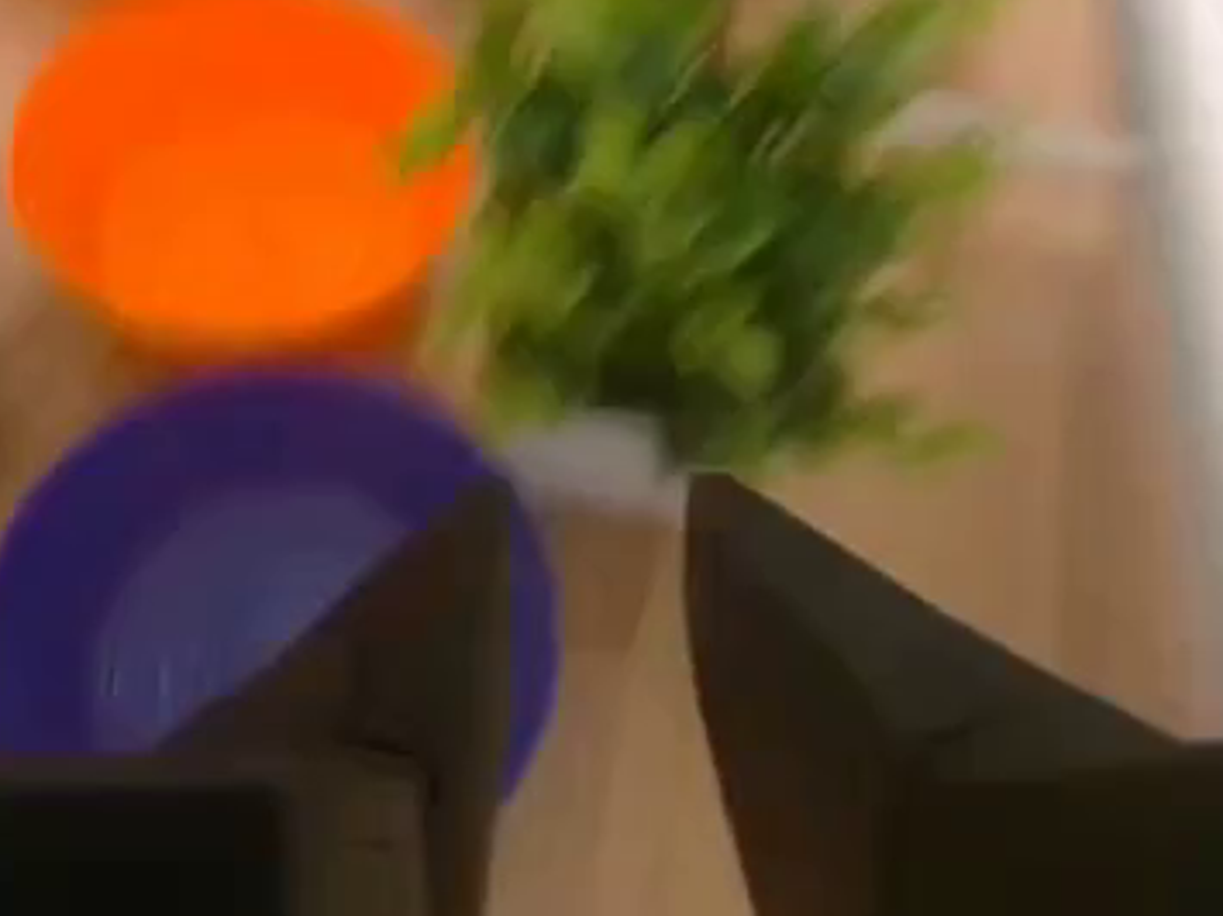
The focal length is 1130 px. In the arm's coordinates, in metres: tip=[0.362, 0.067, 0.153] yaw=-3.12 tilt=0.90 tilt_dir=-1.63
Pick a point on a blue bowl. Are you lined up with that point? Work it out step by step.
Blue bowl: at (218, 604)
Going straight down, the gripper lands at: (459, 797)
Gap right in the image ≈ -0.059 m
Gap up in the image ≈ 0.039 m
Image right, in the arm's axes = (cos(yaw), sin(yaw)) = (cos(-3.12), sin(-3.12)) = (-1.000, -0.022)
Image up, in the arm's axes = (-sin(yaw), cos(yaw)) = (0.022, -1.000)
Move = gap right · image right + gap up · image up = -0.059 · (-1.000, -0.022) + 0.039 · (0.022, -1.000) = (0.060, -0.038) m
Goal = tip + move = (0.362, 0.067) + (0.060, -0.038) = (0.422, 0.029) m
Length of the move = √(0.060² + (-0.038)²) = 0.071 m
Lined up (within 0.02 m)? 0.071 ≥ 0.02, so no
